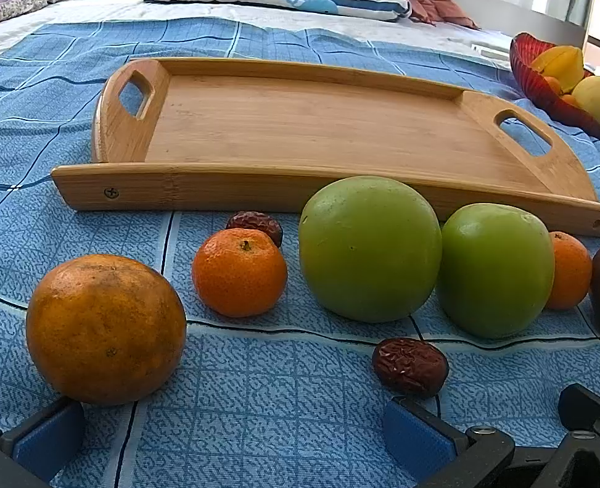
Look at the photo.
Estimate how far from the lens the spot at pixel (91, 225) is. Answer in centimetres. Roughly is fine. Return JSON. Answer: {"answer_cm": 22}
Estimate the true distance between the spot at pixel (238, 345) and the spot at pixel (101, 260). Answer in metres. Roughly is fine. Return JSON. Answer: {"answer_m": 0.06}
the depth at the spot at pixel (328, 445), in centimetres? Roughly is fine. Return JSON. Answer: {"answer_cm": 13}
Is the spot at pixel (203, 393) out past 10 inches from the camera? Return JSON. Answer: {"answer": false}
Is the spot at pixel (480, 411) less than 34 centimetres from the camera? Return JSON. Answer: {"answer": true}
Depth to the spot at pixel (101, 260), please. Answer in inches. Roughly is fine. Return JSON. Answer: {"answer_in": 5}
